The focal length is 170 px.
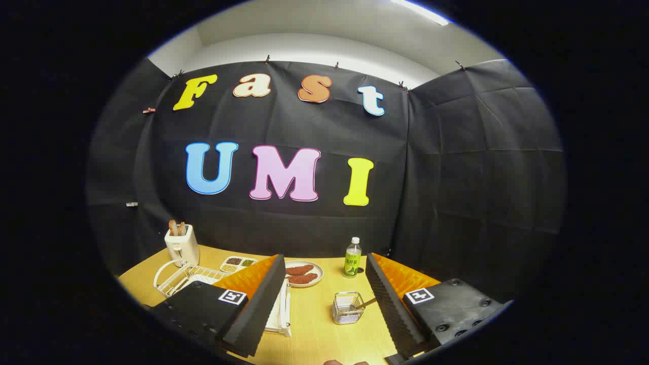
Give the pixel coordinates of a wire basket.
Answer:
(345, 305)

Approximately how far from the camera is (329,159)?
0.850 m

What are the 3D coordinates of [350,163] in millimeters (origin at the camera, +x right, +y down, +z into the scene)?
(118, -157, 884)

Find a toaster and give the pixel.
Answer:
(181, 244)

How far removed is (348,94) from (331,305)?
1209 millimetres

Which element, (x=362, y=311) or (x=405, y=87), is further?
(x=405, y=87)

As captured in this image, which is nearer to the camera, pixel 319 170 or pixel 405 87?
pixel 319 170

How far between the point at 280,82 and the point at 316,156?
576 mm

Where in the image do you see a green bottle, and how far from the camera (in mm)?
(352, 258), 566 mm

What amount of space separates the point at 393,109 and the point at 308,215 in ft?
3.191

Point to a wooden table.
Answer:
(314, 334)

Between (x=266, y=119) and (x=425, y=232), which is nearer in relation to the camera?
(x=266, y=119)

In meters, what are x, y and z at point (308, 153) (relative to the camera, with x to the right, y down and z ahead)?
(-0.105, -0.207, 0.815)

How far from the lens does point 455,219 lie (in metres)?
0.670

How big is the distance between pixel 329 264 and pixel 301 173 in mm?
521

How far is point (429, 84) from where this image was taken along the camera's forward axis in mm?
794

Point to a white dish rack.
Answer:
[185, 278]

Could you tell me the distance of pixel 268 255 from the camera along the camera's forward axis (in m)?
0.769

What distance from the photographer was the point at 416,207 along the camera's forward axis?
916 millimetres

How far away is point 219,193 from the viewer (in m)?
0.693

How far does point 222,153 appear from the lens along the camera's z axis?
0.690m

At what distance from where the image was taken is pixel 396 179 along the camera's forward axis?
3.213 feet

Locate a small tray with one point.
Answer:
(237, 263)
